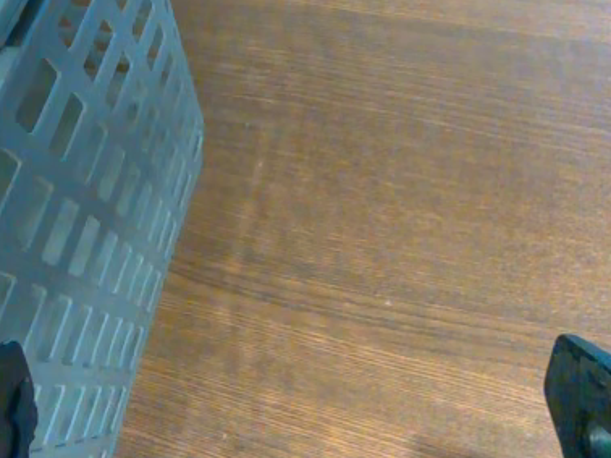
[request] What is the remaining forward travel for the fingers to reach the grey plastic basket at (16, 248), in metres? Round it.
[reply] 0.09m.
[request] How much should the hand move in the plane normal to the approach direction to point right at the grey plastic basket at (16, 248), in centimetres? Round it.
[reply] Left by 10cm and down by 3cm.
